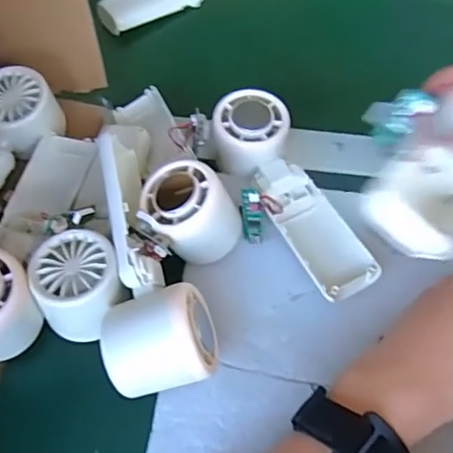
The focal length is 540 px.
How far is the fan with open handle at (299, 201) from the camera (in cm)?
38.6
